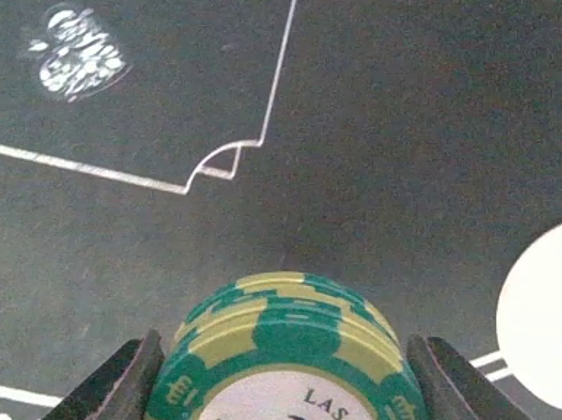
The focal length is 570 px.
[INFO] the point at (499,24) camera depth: 12 centimetres
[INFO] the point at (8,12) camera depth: 12 centimetres
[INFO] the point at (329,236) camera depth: 13 centimetres
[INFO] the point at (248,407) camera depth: 8 centimetres
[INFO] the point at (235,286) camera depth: 9 centimetres
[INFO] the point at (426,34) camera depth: 12 centimetres
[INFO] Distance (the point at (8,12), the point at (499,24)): 11 centimetres
